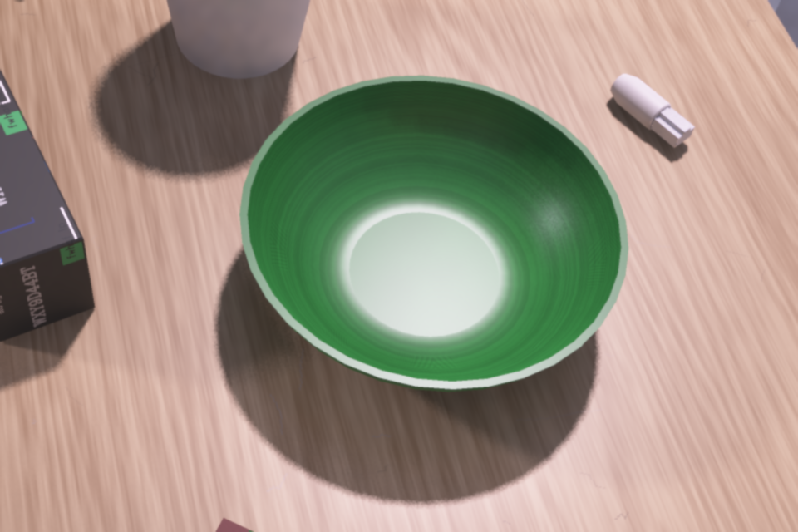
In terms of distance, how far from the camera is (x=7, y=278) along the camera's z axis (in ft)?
1.47

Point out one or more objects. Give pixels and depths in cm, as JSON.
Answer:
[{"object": "plug", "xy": [651, 110], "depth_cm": 56.8}]

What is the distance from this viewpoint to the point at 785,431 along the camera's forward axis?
0.49 meters

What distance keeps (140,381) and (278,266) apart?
6.9 centimetres

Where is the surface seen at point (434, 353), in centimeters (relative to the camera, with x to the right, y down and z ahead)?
(1.4, 3.5, 49.0)

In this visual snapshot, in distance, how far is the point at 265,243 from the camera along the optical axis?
0.48 m

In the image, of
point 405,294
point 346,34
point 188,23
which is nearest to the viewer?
point 405,294

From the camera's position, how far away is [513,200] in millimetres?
530

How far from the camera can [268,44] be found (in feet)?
1.81

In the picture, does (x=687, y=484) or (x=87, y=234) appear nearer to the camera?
(x=687, y=484)

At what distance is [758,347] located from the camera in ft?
1.69

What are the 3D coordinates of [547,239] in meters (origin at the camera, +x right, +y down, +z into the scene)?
(0.062, -0.011, 0.518)

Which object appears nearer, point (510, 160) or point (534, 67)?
point (510, 160)

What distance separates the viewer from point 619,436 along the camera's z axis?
482 mm

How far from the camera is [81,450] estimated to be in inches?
17.89

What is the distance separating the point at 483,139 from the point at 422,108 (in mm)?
29

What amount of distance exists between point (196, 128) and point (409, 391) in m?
0.16

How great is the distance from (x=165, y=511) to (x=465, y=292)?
0.490 ft
